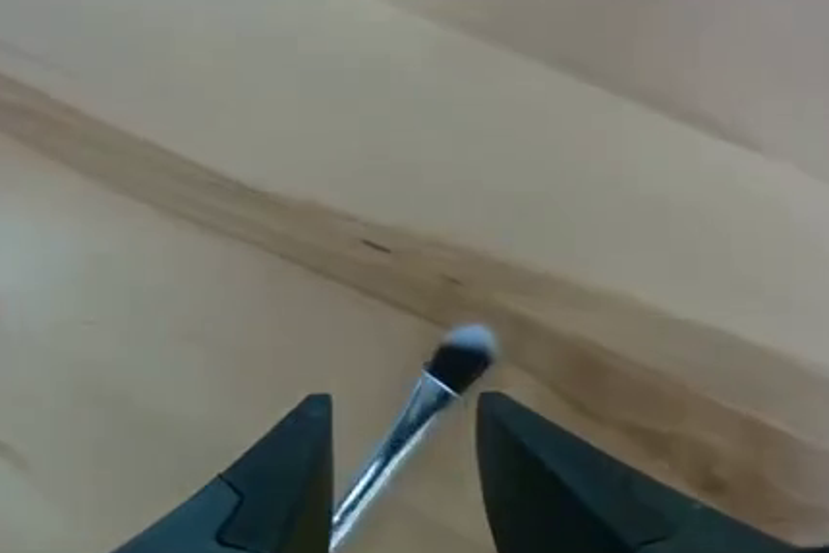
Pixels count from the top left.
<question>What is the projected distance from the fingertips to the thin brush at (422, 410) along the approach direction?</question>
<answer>1.4 centimetres</answer>
